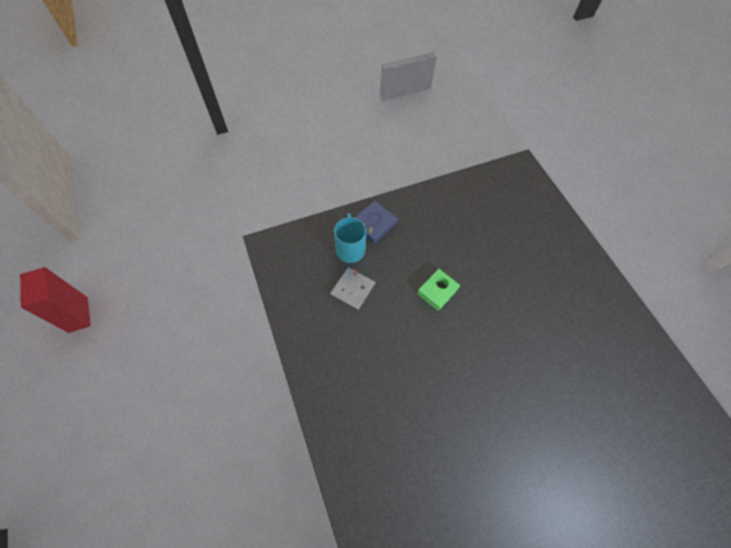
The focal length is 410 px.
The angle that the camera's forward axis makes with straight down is 27 degrees.
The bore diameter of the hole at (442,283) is 34 mm.
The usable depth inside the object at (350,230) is 92 mm.
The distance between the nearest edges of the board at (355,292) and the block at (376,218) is 104 mm.
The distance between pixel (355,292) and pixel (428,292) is 184 mm.
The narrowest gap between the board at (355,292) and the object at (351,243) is 21 mm.
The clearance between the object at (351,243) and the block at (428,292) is 177 mm.
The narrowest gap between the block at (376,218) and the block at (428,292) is 182 mm.
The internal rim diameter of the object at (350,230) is 76 mm.
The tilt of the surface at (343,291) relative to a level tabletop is 1 degree.
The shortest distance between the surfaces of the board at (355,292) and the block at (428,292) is 111 mm.
